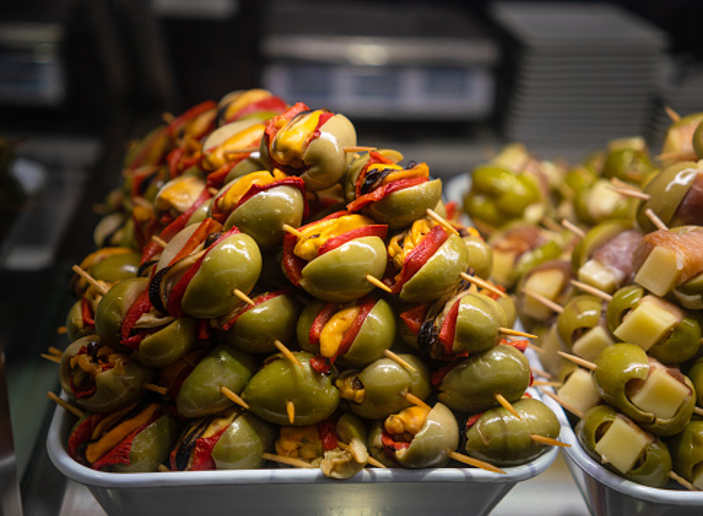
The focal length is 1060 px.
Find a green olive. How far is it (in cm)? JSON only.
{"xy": [292, 392], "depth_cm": 38.1}
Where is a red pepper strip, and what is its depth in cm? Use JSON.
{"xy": [190, 274], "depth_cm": 37.8}
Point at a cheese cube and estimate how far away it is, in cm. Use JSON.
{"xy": [647, 322], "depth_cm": 41.5}
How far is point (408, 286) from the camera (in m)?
0.386
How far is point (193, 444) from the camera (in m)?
0.384
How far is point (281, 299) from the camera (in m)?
0.394
